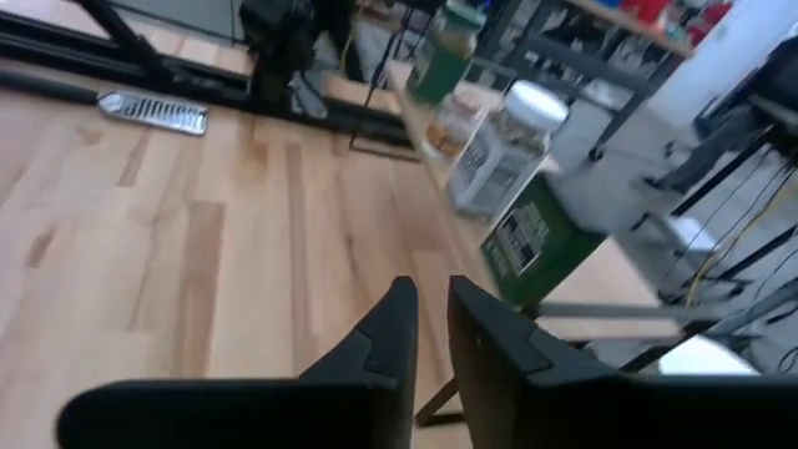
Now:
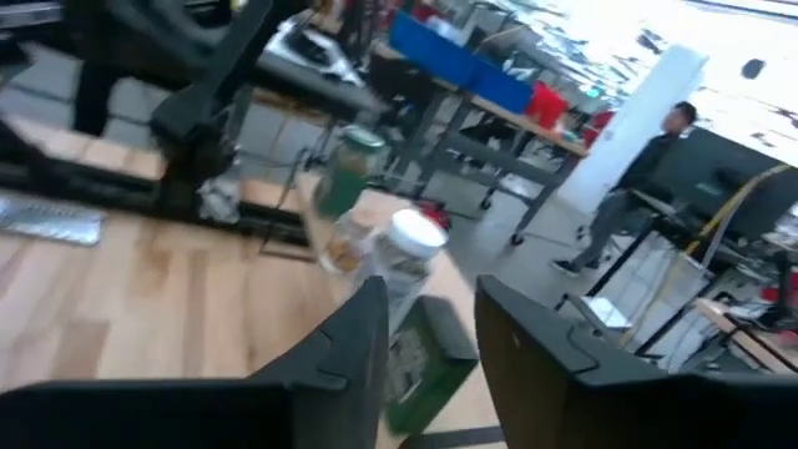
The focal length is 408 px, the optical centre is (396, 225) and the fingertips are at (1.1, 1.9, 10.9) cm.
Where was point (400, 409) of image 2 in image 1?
[517, 282]
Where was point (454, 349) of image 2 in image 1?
[581, 221]
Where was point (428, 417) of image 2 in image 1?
[544, 290]
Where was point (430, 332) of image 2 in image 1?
[554, 203]
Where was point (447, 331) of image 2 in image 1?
[572, 204]
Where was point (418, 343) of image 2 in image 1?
[538, 217]
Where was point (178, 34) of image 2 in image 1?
out of view
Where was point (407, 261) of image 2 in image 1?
[524, 136]
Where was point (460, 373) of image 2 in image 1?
[586, 245]
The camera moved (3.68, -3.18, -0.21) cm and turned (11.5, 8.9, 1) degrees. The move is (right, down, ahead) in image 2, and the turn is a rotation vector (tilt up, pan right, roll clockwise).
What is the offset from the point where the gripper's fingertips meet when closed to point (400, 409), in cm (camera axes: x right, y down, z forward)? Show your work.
Same point in image 1: (517, 282)
Lens distortion: small
Corrected for the turn = (517, 282) rotated by (-11.5, -8.9, -1) degrees = (456, 364)
Parallax in x = 456 - 400 = 56 px
Pixels from centre = 456 - 396 = 60 px
Depth = (focal length × move right - pixels from centre × move ahead) / parallax = (408 × 3.68 - 60 × (-0.21)) / 56 = (1501.44 - (-12.6)) / 56 = 1514.04 / 56 = 27.0 cm
Right of the camera = (x - centre x) × depth / focal length = (400 - 396) × 27.0 / 408 = 0.3 cm
Down from the camera = (y - centre y) × depth / focal length = (409 - 225) × 27.0 / 408 = 12.2 cm
From the fingertips = (right, down, depth) - fingertips = (0.3, 12.2, 27.0) - (1.1, 1.9, 10.9) = (-0.8, 10.3, 16.1) cm
Between the fingers? no
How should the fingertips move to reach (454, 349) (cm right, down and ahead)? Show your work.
Same point in image 1: (581, 221)
Lens distortion: small
Corrected for the turn = (581, 221) rotated by (-11.5, -8.9, -1) degrees = (512, 299)
Parallax in x = 512 - 454 = 58 px
Pixels from centre = 512 - 396 = 116 px
Depth = (focal length × move right - pixels from centre × move ahead) / parallax = (408 × 3.68 - 116 × (-0.21)) / 58 = (1501.44 - (-24.36)) / 58 = 1525.8 / 58 = 26.3 cm
Right of the camera = (x - centre x) × depth / focal length = (454 - 396) × 26.3 / 408 = 3.7 cm
Down from the camera = (y - centre y) × depth / focal length = (349 - 225) × 26.3 / 408 = 8.0 cm
From the fingertips = (right, down, depth) - fingertips = (3.7, 8.0, 26.3) - (1.1, 1.9, 10.9) = (2.6, 6.1, 15.4) cm
Between the fingers? no
